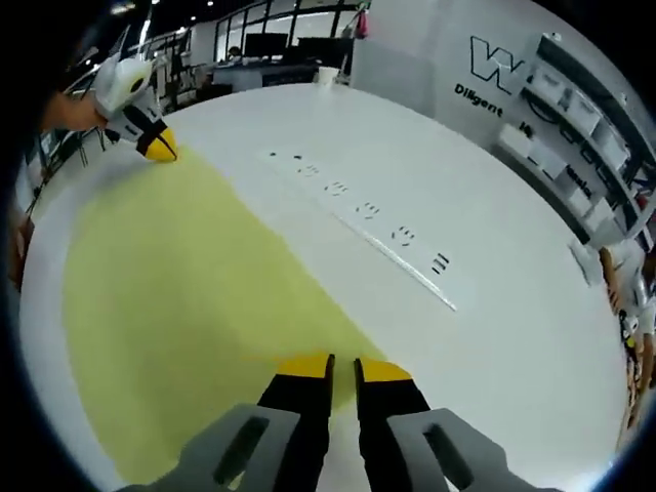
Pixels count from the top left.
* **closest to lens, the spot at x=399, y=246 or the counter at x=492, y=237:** spot at x=399, y=246
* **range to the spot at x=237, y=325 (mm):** 118
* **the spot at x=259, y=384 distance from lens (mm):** 100
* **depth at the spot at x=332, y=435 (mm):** 92
